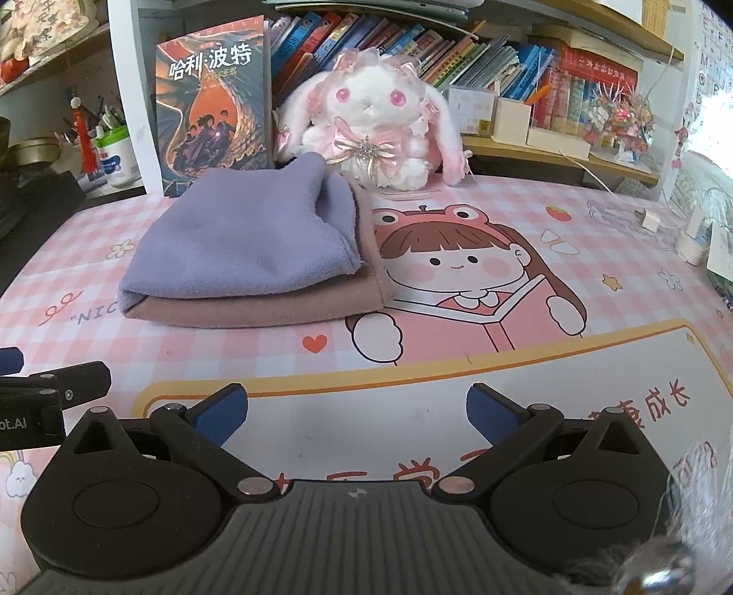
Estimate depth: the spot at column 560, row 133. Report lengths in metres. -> 0.446 m
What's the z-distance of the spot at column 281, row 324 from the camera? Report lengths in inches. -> 9.3 in
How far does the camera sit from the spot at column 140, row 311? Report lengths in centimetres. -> 22.0 cm
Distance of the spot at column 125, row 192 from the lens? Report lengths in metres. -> 0.482 m
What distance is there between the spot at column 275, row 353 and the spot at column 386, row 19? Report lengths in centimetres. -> 47.3 cm
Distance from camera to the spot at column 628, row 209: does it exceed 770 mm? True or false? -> false
